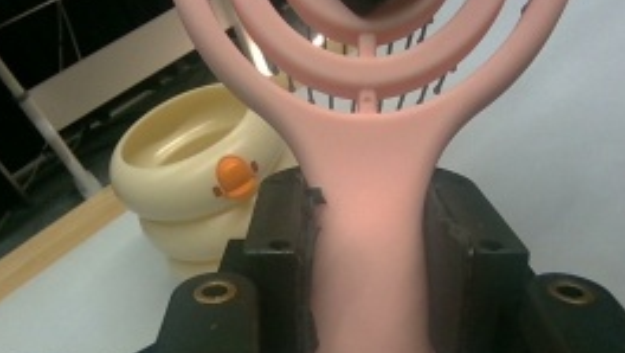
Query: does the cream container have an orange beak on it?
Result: yes, there's an orange beak on its side.
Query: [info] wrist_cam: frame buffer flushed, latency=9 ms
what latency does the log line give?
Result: the log gives a latency of 9 ms.
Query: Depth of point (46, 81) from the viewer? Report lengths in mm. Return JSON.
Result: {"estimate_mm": 1598}
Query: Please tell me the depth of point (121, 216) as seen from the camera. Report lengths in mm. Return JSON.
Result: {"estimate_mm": 423}
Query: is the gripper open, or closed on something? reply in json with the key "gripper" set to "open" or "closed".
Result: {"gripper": "closed"}
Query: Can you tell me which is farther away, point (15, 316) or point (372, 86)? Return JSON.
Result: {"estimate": "point (15, 316)"}
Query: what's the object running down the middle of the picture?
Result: a pink hairbrush
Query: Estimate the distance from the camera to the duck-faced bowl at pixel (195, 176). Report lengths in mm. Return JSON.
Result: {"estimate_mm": 255}
